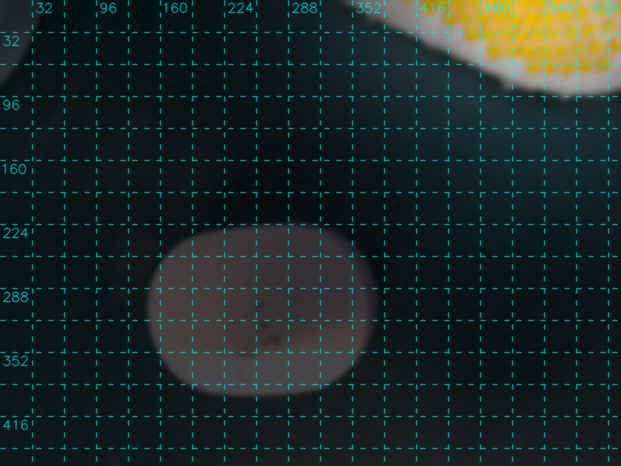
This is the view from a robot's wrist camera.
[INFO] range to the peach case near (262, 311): 13.0 cm.
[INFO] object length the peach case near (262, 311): 6.0 cm.
